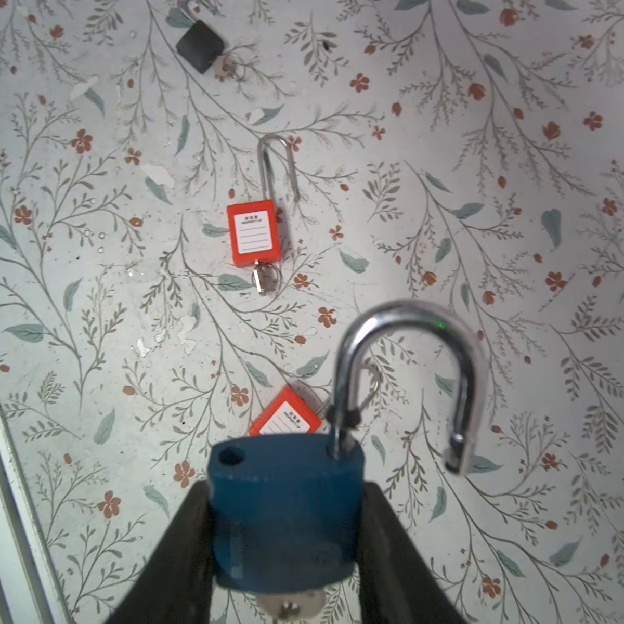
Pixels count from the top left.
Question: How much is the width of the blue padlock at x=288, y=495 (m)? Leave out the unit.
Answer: 0.034

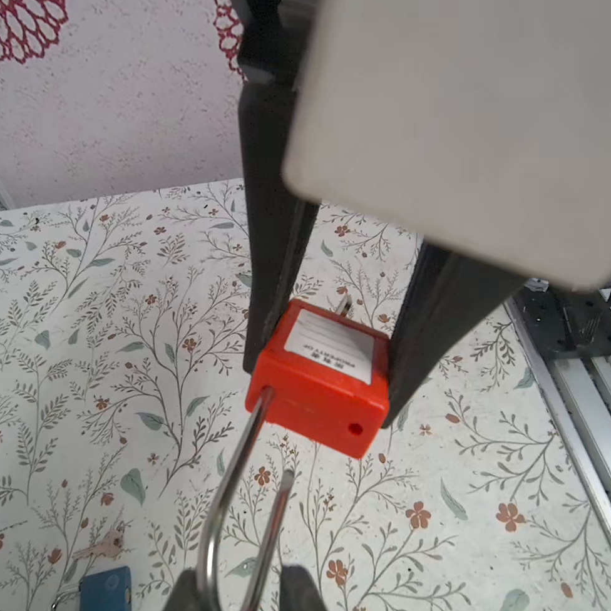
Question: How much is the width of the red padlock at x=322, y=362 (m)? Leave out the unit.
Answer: 0.037

